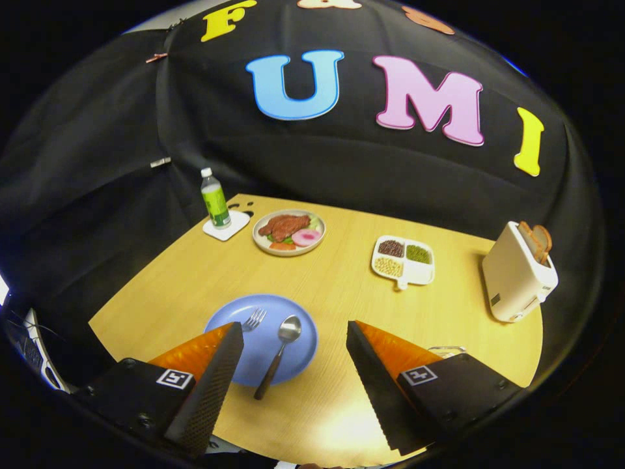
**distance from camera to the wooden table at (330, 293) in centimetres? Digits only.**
41.8

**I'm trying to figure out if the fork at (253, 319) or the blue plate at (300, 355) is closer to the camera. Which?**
blue plate

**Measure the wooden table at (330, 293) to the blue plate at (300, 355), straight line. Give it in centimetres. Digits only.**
16.2

